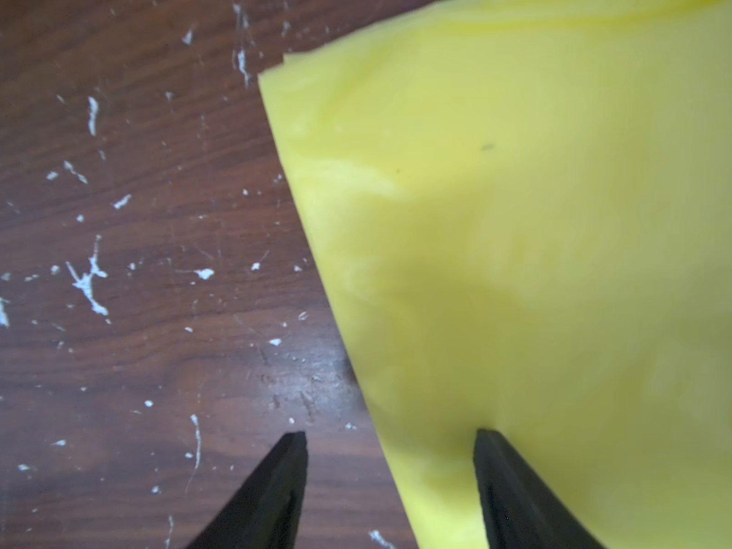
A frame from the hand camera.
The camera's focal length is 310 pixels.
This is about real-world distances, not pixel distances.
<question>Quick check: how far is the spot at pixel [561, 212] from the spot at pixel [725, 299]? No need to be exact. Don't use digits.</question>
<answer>five centimetres</answer>
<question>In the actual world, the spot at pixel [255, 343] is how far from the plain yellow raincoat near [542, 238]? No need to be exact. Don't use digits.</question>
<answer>eleven centimetres</answer>
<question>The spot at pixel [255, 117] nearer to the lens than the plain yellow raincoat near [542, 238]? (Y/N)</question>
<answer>N</answer>
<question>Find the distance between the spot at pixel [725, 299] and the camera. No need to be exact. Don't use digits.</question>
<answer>eight centimetres</answer>
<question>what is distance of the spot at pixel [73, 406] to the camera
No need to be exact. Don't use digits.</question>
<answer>fifteen centimetres</answer>
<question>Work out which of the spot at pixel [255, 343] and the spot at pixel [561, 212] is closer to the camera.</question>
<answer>the spot at pixel [561, 212]</answer>
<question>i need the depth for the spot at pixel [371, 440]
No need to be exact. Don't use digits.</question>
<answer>twelve centimetres</answer>
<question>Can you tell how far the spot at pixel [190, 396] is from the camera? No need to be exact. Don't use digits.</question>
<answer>fourteen centimetres</answer>
